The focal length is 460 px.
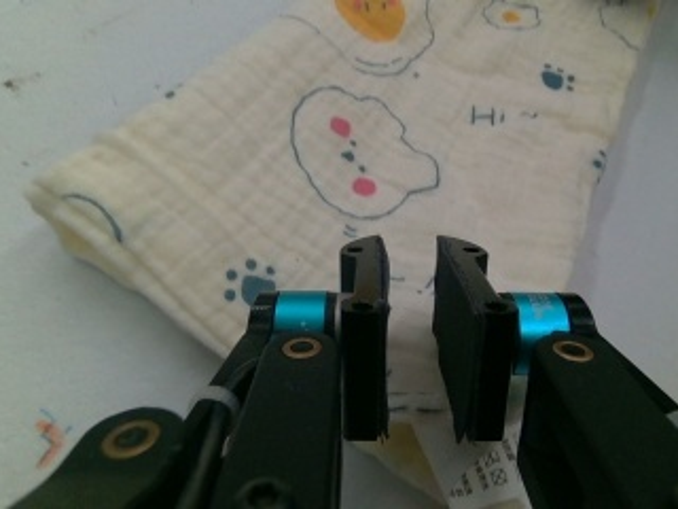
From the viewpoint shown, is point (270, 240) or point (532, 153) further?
point (532, 153)

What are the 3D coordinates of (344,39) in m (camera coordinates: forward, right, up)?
(0.186, 0.002, 0.087)

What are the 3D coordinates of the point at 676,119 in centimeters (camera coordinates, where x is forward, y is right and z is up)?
(19.6, 15.1, 6.0)

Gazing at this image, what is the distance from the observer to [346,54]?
18.3 cm

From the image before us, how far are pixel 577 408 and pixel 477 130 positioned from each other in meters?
0.138

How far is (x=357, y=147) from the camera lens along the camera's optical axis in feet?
0.539

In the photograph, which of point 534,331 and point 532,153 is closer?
point 534,331

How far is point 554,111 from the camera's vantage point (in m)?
0.182

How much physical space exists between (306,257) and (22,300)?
79 millimetres

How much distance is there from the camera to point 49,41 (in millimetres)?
195

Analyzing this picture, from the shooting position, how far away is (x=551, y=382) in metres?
0.062

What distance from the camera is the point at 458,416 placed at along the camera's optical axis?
82 millimetres

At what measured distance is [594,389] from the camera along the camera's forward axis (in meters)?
0.060

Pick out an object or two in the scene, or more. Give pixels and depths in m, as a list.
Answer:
- cloth (371, 149): 0.165 m

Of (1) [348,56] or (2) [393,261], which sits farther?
(1) [348,56]

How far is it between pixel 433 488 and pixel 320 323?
0.130ft

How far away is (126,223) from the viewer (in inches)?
5.10

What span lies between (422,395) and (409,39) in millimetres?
163
